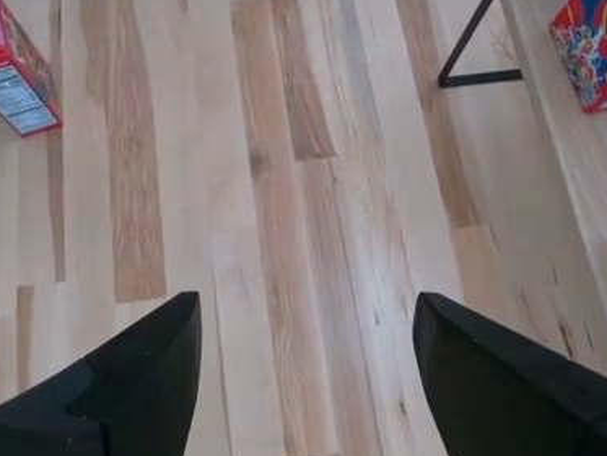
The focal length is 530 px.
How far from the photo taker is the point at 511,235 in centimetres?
50.4

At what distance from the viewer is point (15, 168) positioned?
48.6 cm

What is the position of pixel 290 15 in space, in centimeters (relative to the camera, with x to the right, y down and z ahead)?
(-1.5, -22.5, 55.6)

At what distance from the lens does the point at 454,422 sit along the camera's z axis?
0.296 ft

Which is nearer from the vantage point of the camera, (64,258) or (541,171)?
(64,258)

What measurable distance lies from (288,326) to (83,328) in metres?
0.181

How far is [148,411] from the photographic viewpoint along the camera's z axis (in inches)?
2.79

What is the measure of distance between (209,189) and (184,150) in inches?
1.87

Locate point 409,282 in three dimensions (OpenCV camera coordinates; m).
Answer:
(0.094, 0.049, 0.483)

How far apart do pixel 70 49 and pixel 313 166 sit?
281mm

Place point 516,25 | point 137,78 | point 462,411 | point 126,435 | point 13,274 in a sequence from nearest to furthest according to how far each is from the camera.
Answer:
1. point 126,435
2. point 462,411
3. point 516,25
4. point 13,274
5. point 137,78

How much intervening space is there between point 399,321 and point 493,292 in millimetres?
90

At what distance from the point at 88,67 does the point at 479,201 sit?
1.344ft

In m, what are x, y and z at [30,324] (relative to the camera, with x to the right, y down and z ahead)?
(-0.242, 0.086, 0.446)

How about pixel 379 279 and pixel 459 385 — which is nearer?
pixel 459 385

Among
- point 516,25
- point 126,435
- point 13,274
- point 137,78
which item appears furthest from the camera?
point 137,78

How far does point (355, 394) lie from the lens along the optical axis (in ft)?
1.483

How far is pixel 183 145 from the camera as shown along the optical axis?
19.88 inches

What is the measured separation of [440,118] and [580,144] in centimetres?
18.2

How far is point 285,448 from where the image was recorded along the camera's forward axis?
0.435 meters

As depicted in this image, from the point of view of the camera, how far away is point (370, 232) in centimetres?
49.4

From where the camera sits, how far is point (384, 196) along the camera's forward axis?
505 millimetres

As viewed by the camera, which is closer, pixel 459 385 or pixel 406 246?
pixel 459 385
